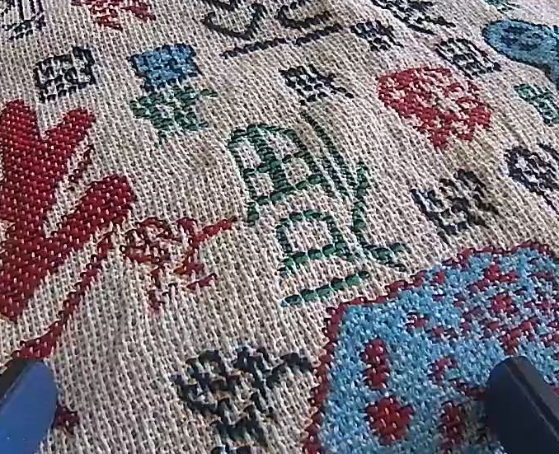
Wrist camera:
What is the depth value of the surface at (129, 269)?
Its depth is about 12.7 centimeters.
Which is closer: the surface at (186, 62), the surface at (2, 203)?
The surface at (2, 203) is closer.
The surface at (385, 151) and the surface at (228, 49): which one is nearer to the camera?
That's the surface at (385, 151).
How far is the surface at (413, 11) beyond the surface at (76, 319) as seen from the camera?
Approximately 7.9 centimeters.
